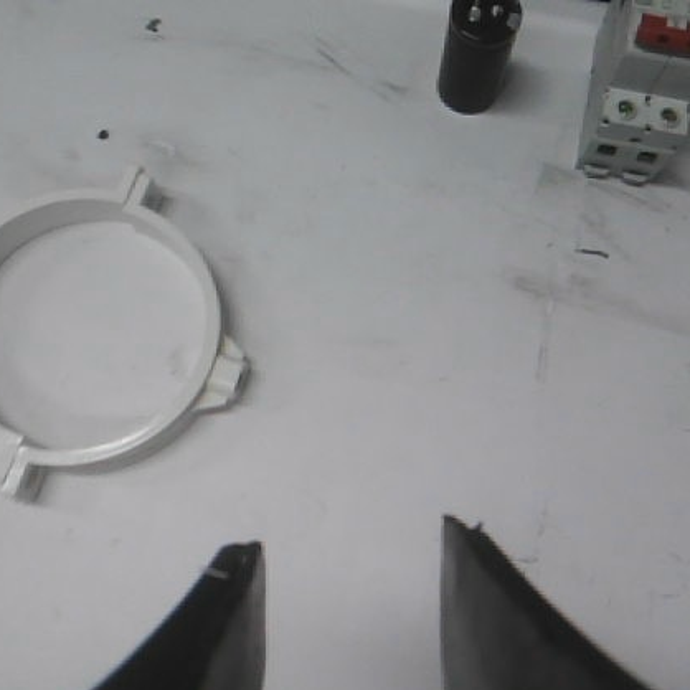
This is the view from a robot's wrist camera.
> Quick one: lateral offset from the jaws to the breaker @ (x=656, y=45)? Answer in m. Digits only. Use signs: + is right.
0.117
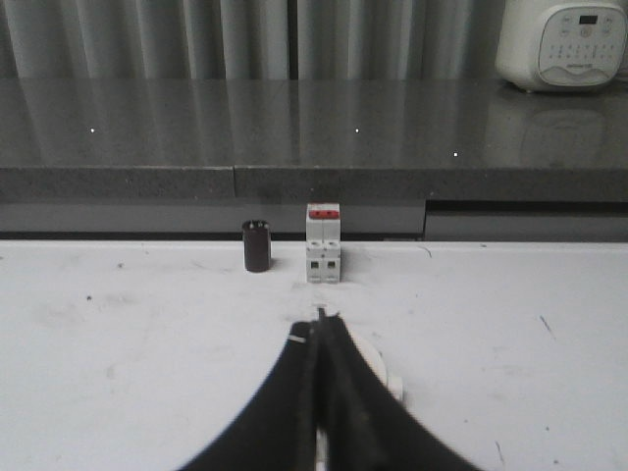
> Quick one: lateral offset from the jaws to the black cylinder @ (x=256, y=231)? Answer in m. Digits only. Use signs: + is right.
-0.063
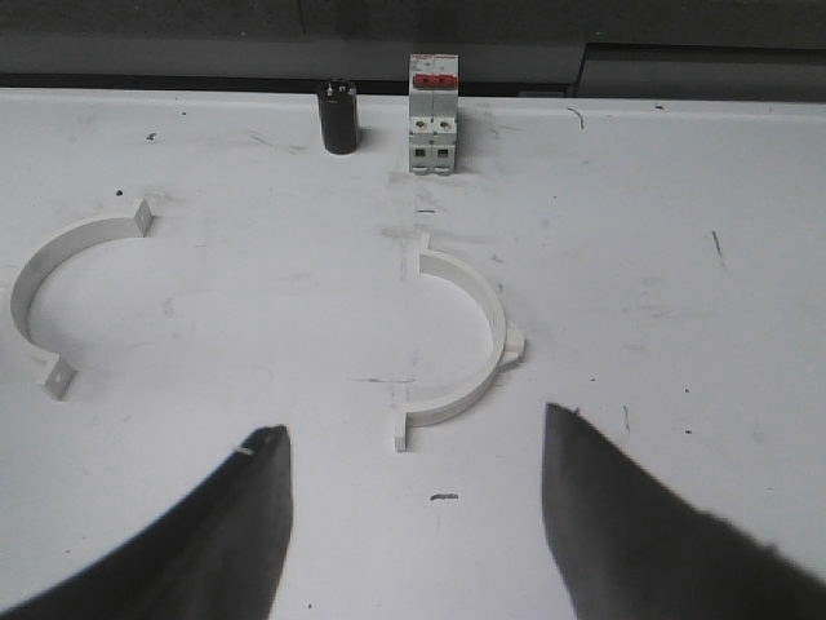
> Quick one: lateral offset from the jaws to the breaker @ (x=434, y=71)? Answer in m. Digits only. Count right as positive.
0.012
